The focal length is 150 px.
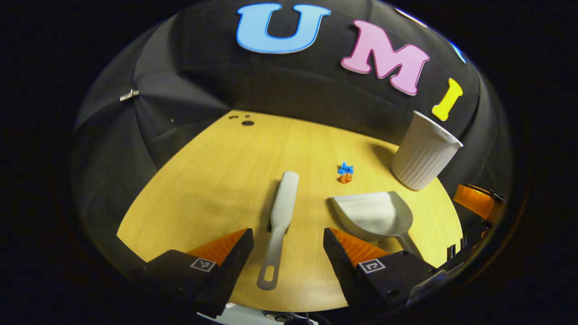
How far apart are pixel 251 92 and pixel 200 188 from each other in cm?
51.5

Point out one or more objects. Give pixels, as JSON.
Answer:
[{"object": "broom", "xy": [281, 224]}]

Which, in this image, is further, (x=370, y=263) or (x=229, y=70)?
(x=229, y=70)

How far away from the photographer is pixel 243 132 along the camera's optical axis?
1.776 feet

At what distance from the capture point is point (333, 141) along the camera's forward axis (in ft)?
1.853

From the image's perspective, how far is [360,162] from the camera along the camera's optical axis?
0.489m

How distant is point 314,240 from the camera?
0.246 metres

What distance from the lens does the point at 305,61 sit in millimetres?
429

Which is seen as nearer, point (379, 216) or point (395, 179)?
point (379, 216)

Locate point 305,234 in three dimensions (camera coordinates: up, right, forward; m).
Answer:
(-0.160, 0.032, 0.257)

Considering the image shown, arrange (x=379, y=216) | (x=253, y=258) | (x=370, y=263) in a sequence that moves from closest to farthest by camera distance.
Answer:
(x=370, y=263) < (x=253, y=258) < (x=379, y=216)

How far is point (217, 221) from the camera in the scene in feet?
0.838

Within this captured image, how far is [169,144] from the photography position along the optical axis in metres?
0.515

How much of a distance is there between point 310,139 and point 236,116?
0.382 m

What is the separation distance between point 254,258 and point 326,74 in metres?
0.668

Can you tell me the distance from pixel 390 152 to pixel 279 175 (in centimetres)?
54.9

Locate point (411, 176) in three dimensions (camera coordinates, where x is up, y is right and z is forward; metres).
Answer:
(-0.050, 0.414, 0.368)

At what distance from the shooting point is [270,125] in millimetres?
614
